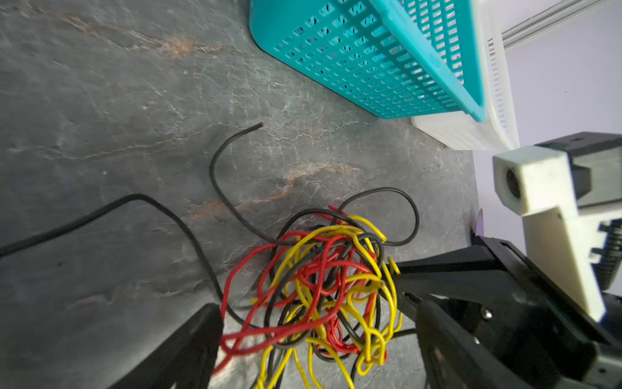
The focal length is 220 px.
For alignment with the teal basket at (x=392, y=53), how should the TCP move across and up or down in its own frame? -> right: 5.6 centimetres / up: 10.0 centimetres
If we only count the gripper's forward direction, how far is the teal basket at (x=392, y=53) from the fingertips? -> 11.4 centimetres
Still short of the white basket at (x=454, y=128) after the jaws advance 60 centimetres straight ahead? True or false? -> false
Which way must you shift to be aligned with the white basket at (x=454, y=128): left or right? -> right
